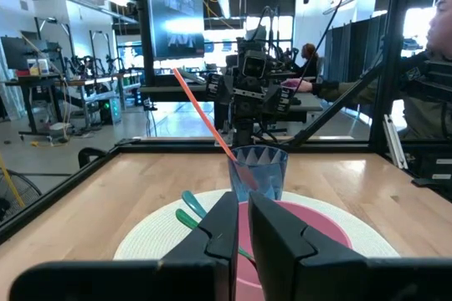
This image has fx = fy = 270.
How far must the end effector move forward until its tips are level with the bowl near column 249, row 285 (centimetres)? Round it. 7
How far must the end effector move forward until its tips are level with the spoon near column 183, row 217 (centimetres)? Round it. 14
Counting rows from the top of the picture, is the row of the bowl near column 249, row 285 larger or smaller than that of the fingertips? larger
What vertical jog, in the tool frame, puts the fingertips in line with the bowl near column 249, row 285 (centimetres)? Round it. 12 down
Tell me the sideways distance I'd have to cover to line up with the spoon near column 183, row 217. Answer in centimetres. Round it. 4 left
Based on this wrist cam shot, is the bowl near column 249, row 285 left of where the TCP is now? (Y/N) N
